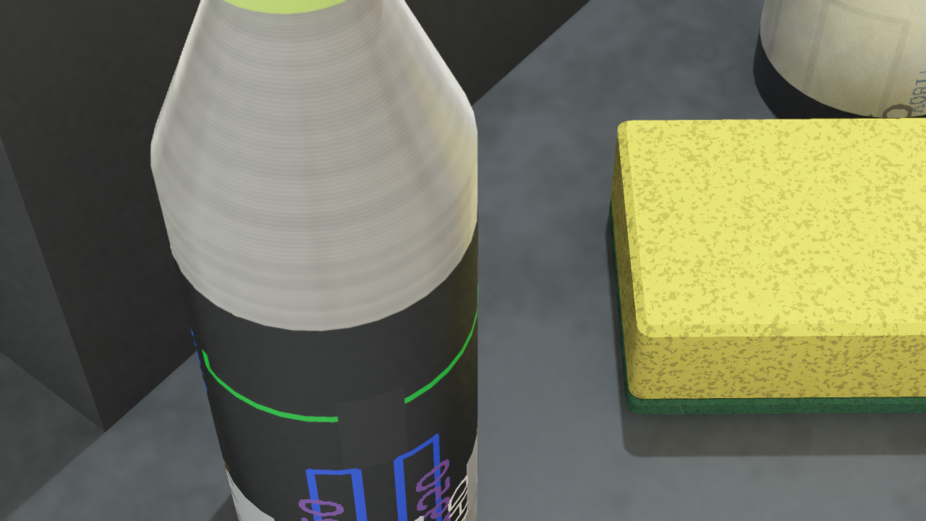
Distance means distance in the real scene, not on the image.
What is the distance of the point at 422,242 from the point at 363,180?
0.017 meters

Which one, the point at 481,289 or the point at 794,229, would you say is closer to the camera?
the point at 794,229

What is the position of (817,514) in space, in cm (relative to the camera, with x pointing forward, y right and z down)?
(34.5, 8.3, 5.9)

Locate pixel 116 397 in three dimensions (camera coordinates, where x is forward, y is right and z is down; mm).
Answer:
(357, -84, 33)

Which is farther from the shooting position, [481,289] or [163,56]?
[481,289]

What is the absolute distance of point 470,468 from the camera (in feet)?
1.041

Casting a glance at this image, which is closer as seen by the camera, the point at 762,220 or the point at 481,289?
the point at 762,220

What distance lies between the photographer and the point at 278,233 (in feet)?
0.762

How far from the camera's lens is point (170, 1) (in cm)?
30.2

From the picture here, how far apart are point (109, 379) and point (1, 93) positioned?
0.315 feet

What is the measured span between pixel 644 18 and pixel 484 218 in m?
0.096

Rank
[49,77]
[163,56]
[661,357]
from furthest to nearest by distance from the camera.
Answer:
[661,357], [163,56], [49,77]

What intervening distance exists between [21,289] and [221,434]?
6.8 centimetres

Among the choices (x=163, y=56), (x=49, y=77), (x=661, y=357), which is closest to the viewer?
(x=49, y=77)

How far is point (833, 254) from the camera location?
350 mm

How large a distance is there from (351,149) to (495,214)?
180 mm

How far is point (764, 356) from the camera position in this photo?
0.343 m

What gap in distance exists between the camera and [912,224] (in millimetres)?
356

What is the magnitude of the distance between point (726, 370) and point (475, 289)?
0.311 ft

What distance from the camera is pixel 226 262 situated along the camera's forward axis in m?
0.239

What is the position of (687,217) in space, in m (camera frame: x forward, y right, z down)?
(0.358, 0.054, -0.010)

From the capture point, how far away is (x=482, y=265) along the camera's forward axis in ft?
1.292

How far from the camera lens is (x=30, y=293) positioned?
33.1 centimetres
